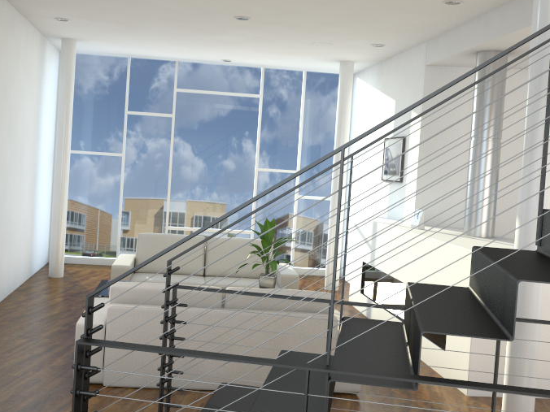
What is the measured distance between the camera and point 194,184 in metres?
8.40

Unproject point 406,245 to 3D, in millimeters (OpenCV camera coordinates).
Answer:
(979, 296, 5448)

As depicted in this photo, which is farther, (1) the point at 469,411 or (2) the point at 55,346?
(2) the point at 55,346

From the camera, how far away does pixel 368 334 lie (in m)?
2.69

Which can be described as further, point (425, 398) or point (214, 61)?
point (214, 61)

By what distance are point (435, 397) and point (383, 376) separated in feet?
7.78

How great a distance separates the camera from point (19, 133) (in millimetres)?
6206

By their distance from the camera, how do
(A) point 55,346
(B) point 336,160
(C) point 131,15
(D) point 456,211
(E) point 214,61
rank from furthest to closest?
1. (E) point 214,61
2. (B) point 336,160
3. (D) point 456,211
4. (C) point 131,15
5. (A) point 55,346

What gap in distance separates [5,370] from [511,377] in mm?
2737

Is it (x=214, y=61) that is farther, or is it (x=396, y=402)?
(x=214, y=61)

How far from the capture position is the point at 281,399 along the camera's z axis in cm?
239

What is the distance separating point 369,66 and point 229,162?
6.45 ft

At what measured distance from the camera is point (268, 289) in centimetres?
409

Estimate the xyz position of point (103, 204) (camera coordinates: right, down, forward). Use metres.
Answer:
(-1.98, -0.02, 8.25)

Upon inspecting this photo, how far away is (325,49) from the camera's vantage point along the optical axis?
6.88 meters

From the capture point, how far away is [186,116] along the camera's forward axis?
27.3ft

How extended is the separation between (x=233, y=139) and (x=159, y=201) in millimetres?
1134

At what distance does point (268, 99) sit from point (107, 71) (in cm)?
188

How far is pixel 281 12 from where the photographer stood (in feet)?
17.5

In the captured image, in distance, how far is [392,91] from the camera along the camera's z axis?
7.01 meters

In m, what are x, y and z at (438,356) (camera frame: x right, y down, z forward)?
(1.05, 0.97, 4.72)

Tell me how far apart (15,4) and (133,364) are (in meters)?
3.20

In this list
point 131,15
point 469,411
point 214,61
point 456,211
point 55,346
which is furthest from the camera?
point 214,61
